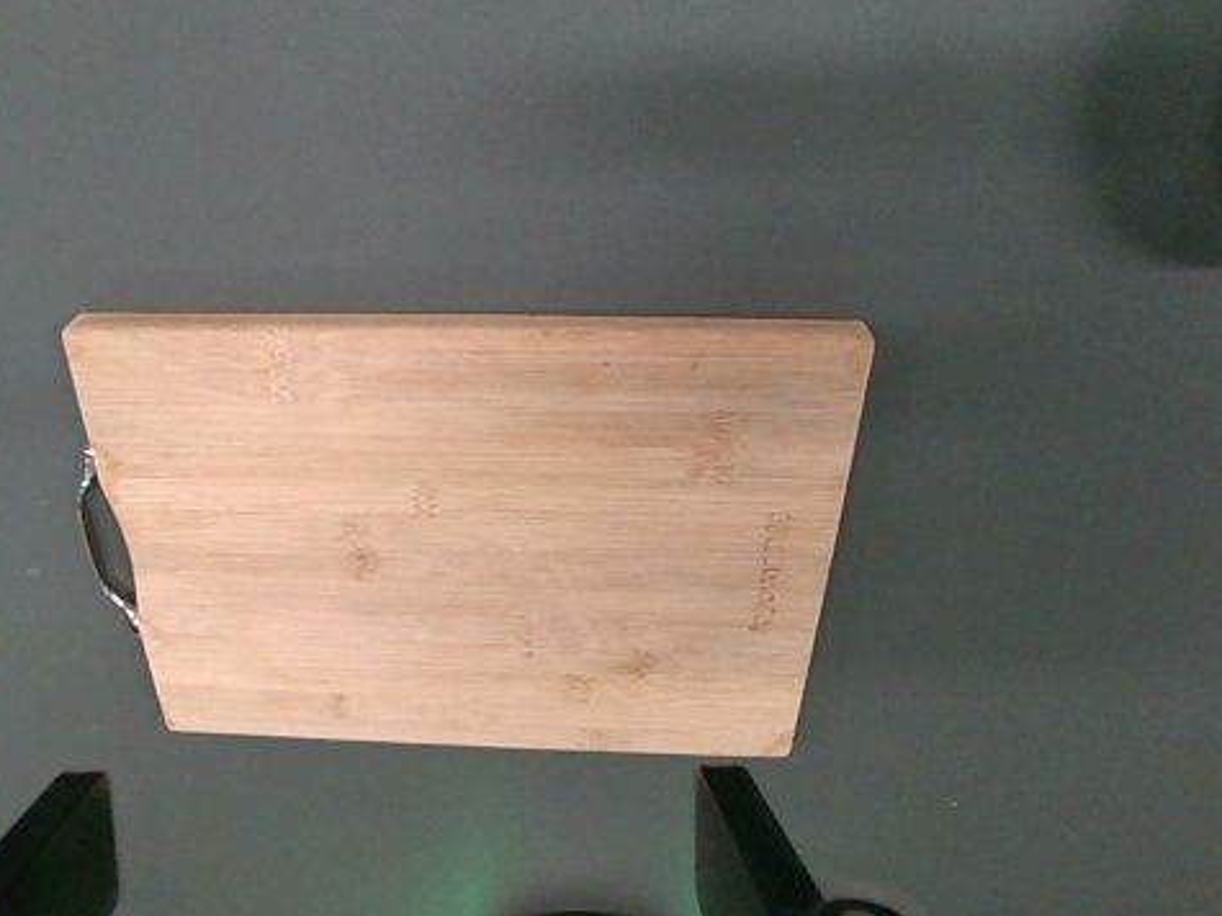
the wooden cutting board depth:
0.45 m
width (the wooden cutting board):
0.32 m
